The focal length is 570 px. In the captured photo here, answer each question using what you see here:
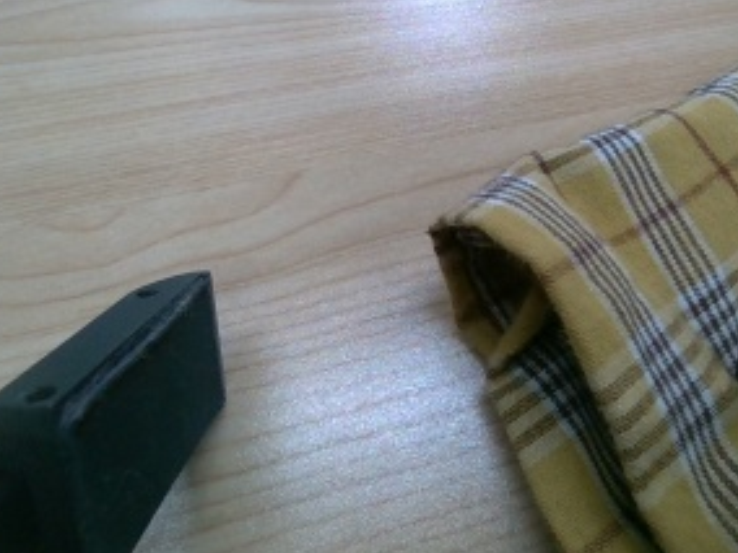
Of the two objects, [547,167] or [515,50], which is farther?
[515,50]

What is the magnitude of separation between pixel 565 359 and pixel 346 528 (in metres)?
0.044

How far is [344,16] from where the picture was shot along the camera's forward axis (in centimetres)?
14.4

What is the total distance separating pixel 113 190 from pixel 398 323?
0.222ft

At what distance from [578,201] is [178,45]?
0.109 metres

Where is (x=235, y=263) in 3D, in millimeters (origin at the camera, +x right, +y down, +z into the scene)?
(-26, -3, 114)

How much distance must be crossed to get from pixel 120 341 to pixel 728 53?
14.6 cm

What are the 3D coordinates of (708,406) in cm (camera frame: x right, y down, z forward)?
(4.6, 1.8, 7.3)

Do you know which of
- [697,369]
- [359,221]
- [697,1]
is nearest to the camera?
[697,369]

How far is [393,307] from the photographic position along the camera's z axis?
0.106m

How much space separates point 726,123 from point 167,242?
112mm

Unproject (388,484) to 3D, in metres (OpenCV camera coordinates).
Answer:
(0.003, 0.034, 0.092)

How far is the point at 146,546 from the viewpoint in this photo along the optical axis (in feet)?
0.301

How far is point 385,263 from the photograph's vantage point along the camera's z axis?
0.111 meters

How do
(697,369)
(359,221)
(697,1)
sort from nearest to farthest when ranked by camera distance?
(697,369), (359,221), (697,1)

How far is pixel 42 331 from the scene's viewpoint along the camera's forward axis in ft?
0.363

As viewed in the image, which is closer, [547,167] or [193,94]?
[547,167]

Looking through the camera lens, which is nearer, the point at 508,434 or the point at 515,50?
the point at 508,434

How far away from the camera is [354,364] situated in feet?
0.335

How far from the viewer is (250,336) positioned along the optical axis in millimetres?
106

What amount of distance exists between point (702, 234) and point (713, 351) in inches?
1.02

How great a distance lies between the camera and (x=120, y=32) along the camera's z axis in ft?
0.483

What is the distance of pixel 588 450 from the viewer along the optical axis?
83 millimetres
